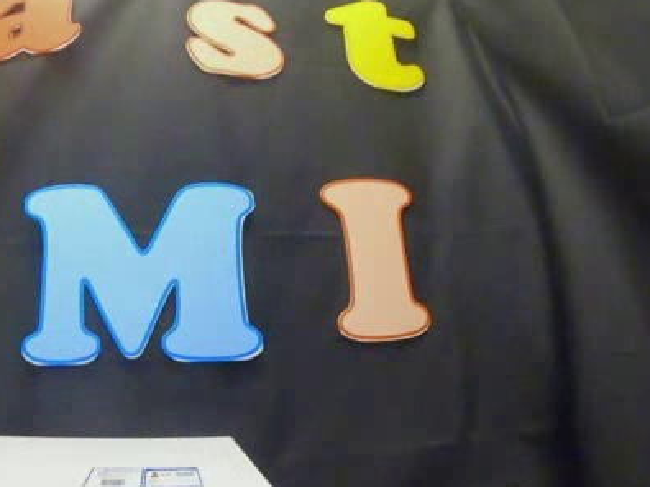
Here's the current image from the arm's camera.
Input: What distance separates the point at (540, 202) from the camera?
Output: about 86.7 cm
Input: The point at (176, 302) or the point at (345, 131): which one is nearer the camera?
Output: the point at (176, 302)
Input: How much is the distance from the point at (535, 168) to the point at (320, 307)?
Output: about 47.1 cm
